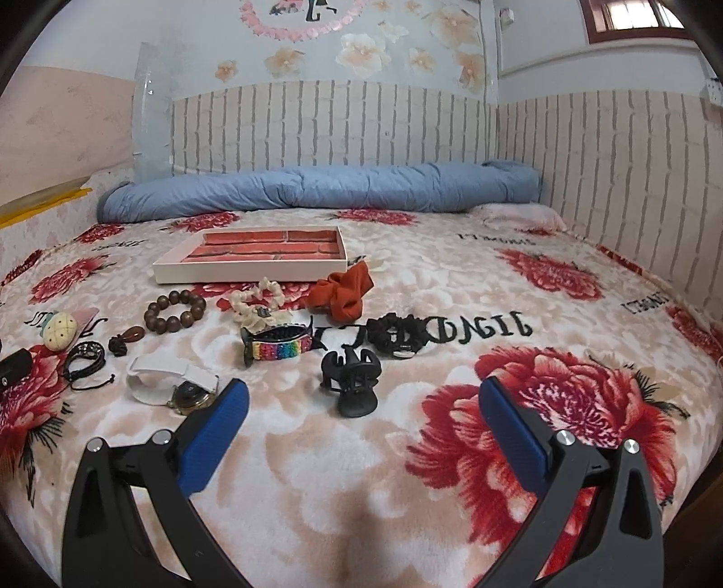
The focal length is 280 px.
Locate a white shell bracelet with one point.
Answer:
(257, 303)

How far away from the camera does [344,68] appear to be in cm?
106.2

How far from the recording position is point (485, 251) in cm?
61.2

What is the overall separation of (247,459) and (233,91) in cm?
158.6

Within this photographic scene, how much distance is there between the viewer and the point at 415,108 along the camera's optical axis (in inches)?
47.34

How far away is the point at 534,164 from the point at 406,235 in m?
0.93

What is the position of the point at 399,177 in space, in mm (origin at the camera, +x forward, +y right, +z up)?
(1001, 142, 460)

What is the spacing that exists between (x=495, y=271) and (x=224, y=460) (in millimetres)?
505

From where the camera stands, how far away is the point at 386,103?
1.18m

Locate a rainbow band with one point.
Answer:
[279,348]

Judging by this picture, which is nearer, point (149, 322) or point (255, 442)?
point (255, 442)

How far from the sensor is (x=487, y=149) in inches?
52.32

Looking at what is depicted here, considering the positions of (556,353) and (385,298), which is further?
(385,298)

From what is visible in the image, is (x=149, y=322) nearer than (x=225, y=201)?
Yes

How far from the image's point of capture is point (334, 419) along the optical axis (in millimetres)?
190

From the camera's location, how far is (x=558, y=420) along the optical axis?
0.17 meters

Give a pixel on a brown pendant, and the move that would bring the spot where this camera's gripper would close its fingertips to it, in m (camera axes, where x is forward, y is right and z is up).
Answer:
(126, 339), offset (0.115, -0.286, -0.016)

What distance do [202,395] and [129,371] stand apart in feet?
0.22

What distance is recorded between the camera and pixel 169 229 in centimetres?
72.7

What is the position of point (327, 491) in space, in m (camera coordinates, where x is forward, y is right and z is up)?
(0.133, -0.020, -0.113)
